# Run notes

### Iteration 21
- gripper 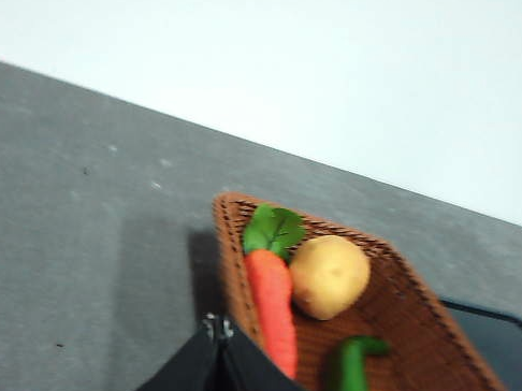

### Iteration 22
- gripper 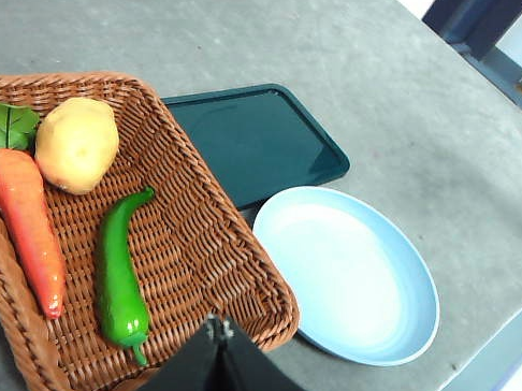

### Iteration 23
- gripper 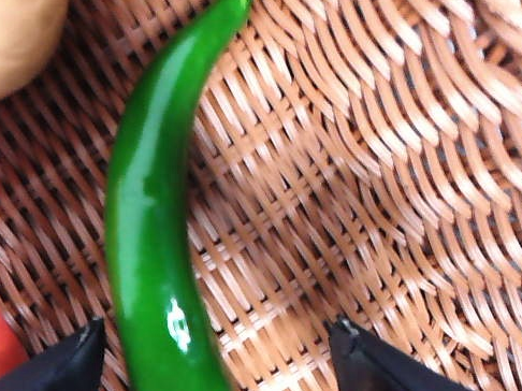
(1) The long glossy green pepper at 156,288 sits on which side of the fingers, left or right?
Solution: left
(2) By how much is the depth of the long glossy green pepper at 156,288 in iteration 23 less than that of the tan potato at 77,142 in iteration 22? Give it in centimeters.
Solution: 25.8
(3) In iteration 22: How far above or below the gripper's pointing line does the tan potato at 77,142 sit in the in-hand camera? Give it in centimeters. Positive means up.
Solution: 0.7
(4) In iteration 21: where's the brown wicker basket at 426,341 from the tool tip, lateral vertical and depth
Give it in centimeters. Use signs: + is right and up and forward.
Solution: [16.2, -14.0, 21.4]
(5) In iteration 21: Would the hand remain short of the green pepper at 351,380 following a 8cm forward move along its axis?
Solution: Yes
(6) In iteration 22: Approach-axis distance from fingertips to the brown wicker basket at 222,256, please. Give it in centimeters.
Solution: 25.5
